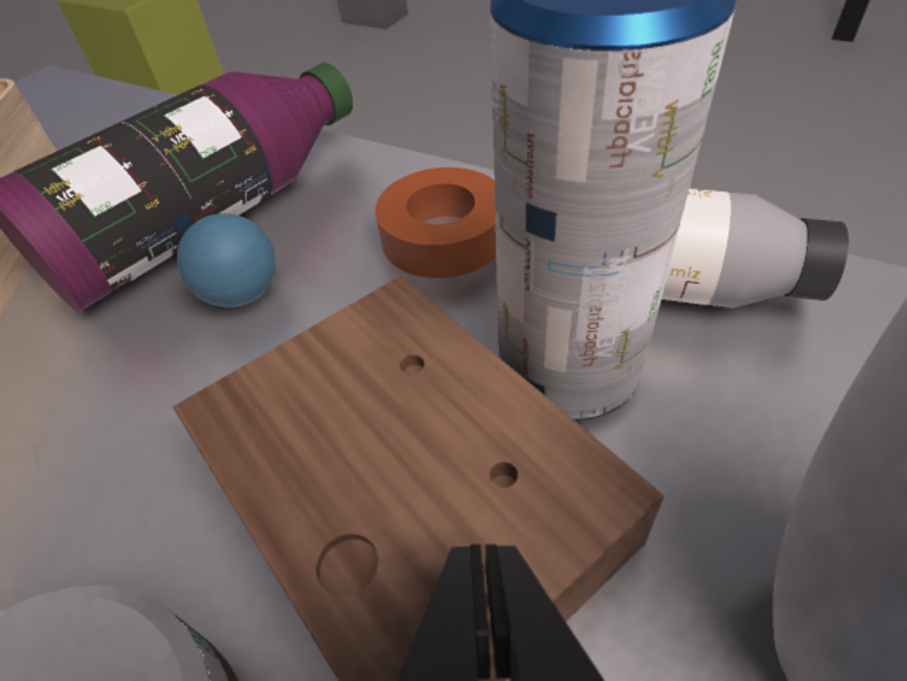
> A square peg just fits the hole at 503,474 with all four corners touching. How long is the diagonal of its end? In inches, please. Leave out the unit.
0.3
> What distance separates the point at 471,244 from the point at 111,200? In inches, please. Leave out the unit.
5.9
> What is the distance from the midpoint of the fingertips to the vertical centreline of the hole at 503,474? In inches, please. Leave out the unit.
1.2
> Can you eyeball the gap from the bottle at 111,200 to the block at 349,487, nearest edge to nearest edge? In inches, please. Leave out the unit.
3.7
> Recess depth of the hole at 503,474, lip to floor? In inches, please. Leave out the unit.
0.3
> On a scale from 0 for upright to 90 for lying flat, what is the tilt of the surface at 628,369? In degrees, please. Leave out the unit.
1
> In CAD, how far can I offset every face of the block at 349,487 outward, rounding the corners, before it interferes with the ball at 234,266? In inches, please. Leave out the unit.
2.0
